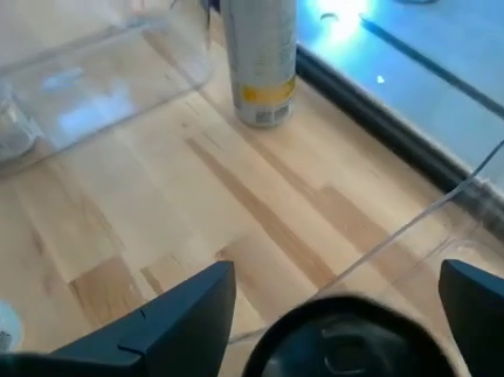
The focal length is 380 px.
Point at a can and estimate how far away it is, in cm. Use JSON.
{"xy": [259, 19], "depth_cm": 26.4}
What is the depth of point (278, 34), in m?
0.280
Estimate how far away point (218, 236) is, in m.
0.289
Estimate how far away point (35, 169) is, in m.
0.312
